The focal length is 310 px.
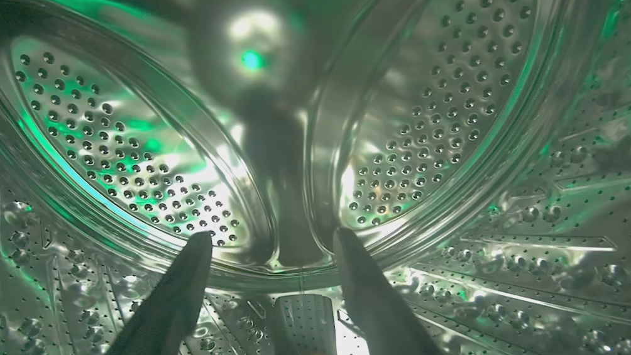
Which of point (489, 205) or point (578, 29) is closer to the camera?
point (578, 29)

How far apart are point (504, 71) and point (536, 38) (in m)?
0.03

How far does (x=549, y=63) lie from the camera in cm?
25.0

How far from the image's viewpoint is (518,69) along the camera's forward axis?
0.26m

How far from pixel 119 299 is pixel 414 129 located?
0.989 ft

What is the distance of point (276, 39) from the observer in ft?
0.77

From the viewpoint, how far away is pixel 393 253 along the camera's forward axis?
0.33m

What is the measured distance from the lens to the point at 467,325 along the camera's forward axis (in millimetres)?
252

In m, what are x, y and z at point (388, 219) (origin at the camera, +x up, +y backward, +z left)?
(-0.043, -0.324, -0.074)

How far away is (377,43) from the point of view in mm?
244

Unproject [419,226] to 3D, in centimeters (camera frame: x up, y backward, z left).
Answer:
(-5.0, -32.3, -10.4)

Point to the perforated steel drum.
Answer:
[445, 90]

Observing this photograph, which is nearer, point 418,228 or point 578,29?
point 578,29

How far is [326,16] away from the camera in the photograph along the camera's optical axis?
228mm

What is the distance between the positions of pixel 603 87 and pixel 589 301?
0.14 m

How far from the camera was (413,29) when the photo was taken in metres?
0.24

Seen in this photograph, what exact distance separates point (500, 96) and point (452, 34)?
67mm
